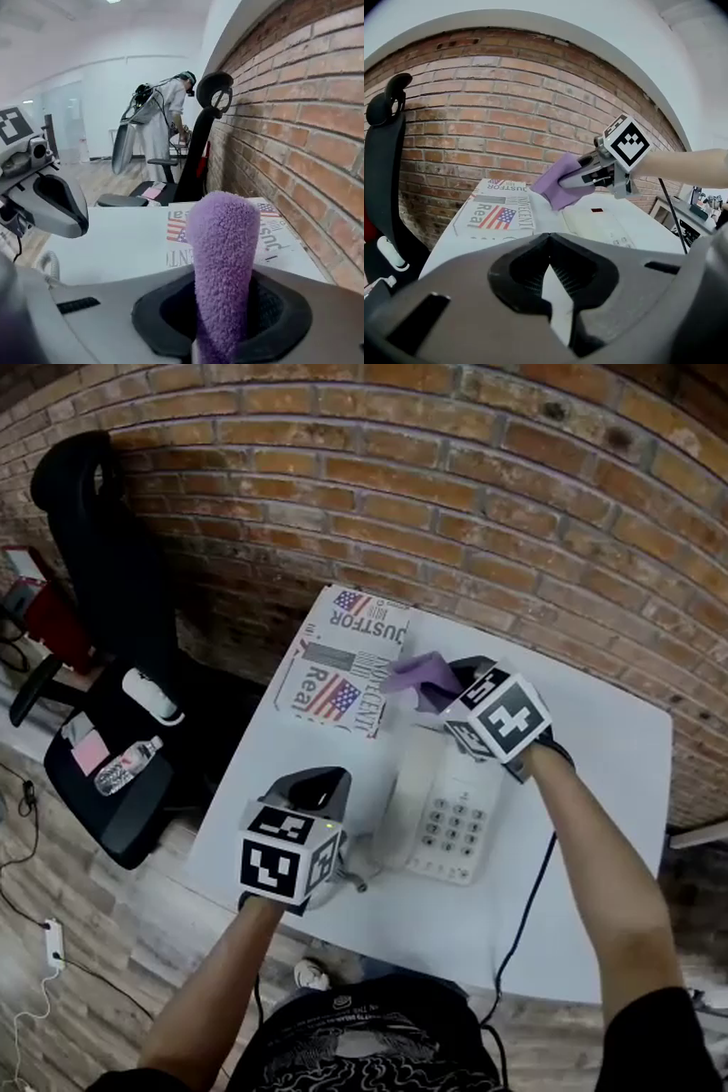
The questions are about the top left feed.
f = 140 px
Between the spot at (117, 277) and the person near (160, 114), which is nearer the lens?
the spot at (117, 277)
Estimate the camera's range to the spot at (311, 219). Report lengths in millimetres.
approximately 192 mm
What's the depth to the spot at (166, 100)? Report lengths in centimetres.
approximately 117 cm
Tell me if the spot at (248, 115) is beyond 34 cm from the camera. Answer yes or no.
yes
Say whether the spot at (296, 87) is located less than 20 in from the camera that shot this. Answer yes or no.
yes
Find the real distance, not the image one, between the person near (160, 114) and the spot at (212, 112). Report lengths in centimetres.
approximately 87 cm
